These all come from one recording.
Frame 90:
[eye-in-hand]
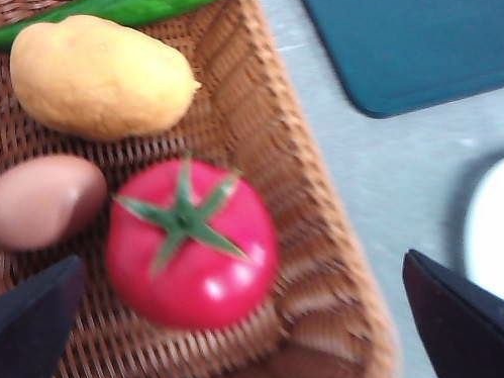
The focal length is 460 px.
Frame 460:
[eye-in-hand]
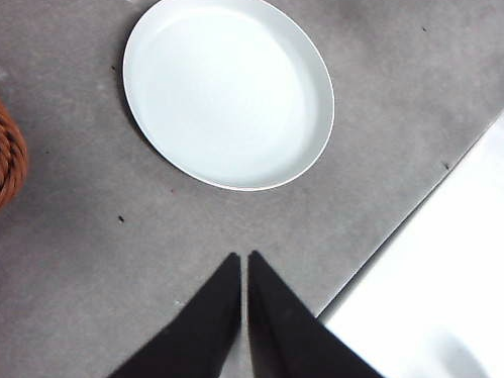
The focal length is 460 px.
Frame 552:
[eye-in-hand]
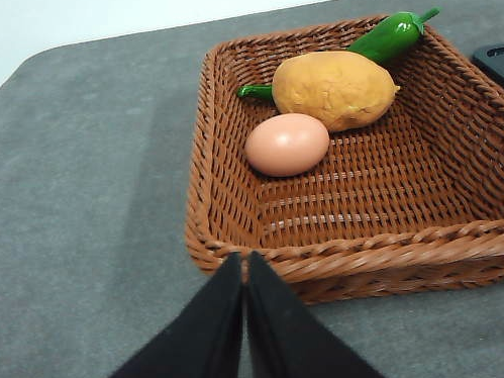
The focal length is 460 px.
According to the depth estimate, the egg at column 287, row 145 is 31.0 cm from the camera.
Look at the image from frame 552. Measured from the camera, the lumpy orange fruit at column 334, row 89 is 33.4 cm away.
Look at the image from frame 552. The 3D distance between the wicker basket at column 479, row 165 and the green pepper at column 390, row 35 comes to 14.8 cm.
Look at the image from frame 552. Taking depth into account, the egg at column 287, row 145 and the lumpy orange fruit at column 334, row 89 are 6.0 cm apart.
